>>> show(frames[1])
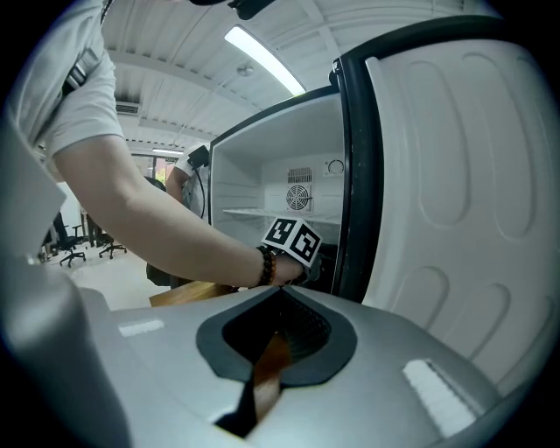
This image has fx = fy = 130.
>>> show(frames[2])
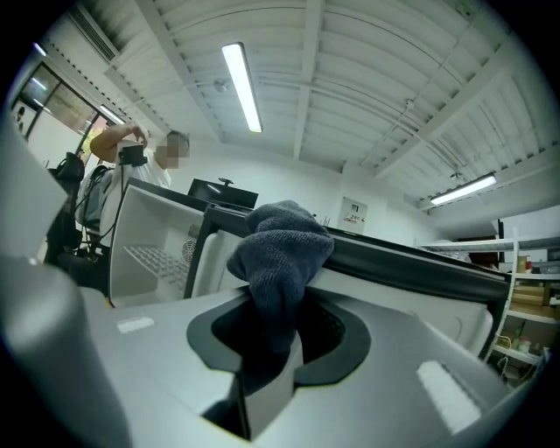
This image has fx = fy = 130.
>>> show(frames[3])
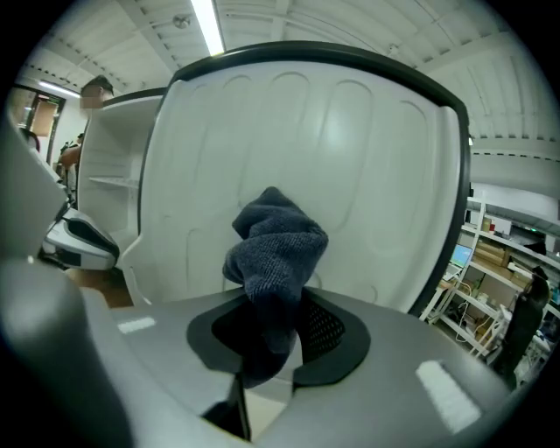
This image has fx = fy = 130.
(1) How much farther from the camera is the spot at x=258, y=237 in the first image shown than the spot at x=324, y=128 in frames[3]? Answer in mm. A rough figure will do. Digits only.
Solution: 442
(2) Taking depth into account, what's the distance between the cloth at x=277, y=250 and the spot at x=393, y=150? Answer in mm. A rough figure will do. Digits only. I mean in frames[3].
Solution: 121
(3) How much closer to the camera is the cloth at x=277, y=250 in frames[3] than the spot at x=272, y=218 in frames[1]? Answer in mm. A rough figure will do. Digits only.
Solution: 433
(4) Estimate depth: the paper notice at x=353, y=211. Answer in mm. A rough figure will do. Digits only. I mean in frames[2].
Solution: 2057
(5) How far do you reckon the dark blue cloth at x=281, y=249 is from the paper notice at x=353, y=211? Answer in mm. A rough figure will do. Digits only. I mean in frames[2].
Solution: 2318
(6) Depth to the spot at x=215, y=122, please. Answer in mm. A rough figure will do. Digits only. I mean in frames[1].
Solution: 2520
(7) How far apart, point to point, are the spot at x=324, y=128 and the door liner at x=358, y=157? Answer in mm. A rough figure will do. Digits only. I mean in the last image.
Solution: 36
